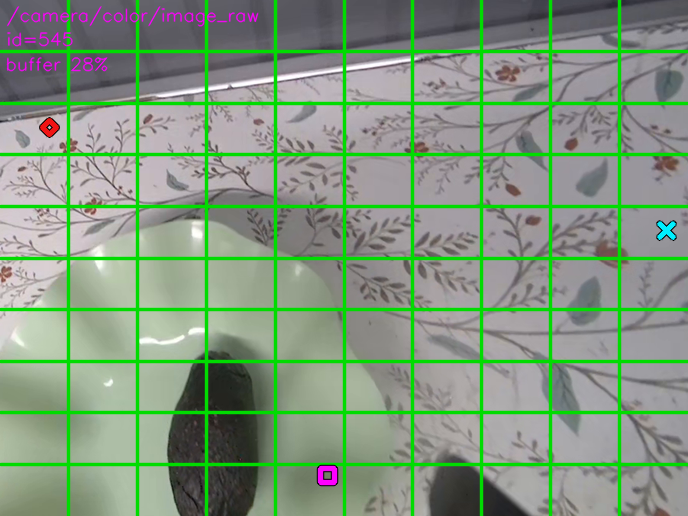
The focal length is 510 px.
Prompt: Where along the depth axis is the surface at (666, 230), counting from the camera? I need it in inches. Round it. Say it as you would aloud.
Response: fifteen inches

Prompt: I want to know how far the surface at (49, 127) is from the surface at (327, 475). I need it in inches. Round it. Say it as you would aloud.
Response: fifteen inches

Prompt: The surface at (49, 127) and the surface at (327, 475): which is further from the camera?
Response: the surface at (49, 127)

